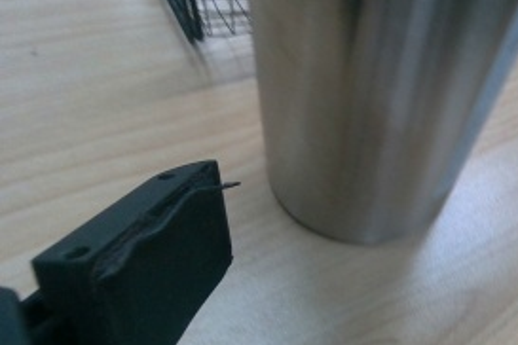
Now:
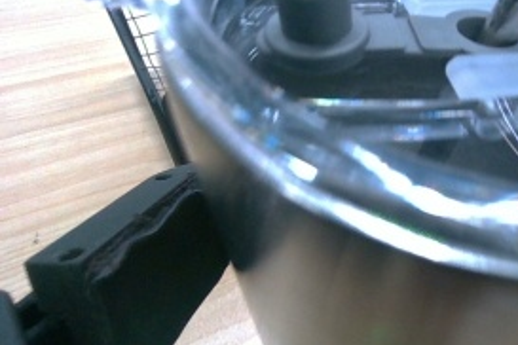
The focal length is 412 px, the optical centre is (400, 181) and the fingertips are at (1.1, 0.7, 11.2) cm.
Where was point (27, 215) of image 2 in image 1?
[25, 33]
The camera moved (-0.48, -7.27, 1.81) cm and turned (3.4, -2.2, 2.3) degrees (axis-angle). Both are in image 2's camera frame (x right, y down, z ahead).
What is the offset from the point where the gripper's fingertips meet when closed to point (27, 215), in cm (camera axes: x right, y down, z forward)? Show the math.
Match in image 1: (25, 33)
Lens distortion: small
With the camera's turn undone = (25, 33) rotated by (-3.4, 2.2, -2.3) degrees = (54, 78)
Disparity in y = 78 - 215 = -137 px
Pixels from centre = 78 - 181 = -103 px
Depth = (focal length * move down - pixels from centre * move ahead) / disparity = (412 * (-7.27) - (-103) * 1.81) / (-137) = (-2995.24 - (-186.43)) / (-137) = -2808.81 / (-137) = 20.5 cm
Right of the camera ≈ -18.8 cm
Down from the camera ≈ 1.7 cm
Offset = (right, down, depth) - fingertips = (-18.8, 1.7, 20.5) - (1.1, 0.7, 11.2) = (-19.9, 1.0, 9.3) cm
Between the fingers? no
